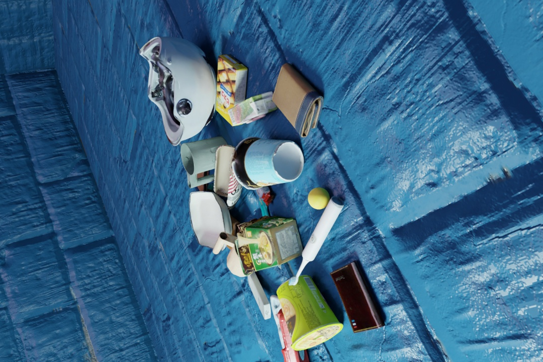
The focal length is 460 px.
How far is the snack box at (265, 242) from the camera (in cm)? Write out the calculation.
Edges: (236, 251), (299, 233)
True size across the line of sight ≈ 14.1 cm
Size in pixels = sqrt((299 - 236)^2 + (251 - 233)^2) = 66 px
Depth = focal length * true size / size in pixels = 460 * 14.1 / 66 = 98.3 cm
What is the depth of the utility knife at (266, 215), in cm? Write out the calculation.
Edges: (265, 198), (271, 264)
True size across the line of sight ≈ 15.6 cm
Size in pixels = sqrt((271 - 265)^2 + (264 - 198)^2) = 66 px
Depth = focal length * true size / size in pixels = 460 * 15.6 / 66 = 108.7 cm
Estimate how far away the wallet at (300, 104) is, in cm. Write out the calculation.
Edges: (277, 79), (317, 123)
True size across the line of sight ≈ 10.9 cm
Size in pixels = sqrt((317 - 277)^2 + (123 - 79)^2) = 59 px
Depth = focal length * true size / size in pixels = 460 * 10.9 / 59 = 85.0 cm
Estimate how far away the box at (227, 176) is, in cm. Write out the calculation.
Edges: (229, 145), (229, 208)
True size across the line of sight ≈ 15.6 cm
Size in pixels = 208 - 145 = 63 px
Depth = focal length * true size / size in pixels = 460 * 15.6 / 63 = 113.9 cm
